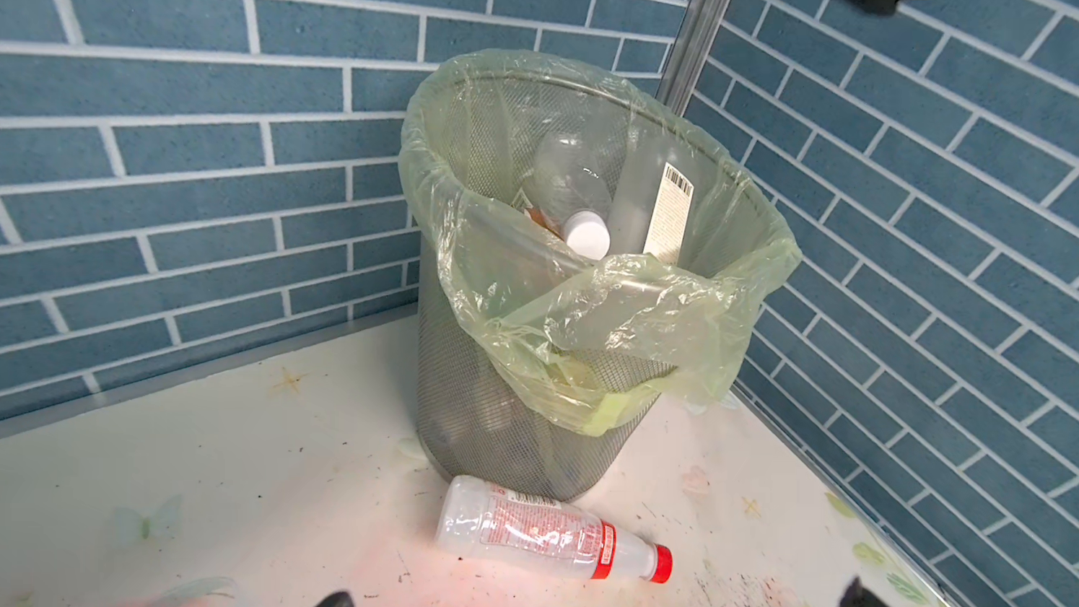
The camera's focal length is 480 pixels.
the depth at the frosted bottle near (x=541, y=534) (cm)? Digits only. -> 39.2
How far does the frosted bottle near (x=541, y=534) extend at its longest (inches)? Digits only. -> 8.1
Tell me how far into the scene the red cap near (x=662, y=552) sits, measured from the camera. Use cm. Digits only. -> 44.3
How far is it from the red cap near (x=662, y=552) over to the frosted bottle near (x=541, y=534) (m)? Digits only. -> 0.121
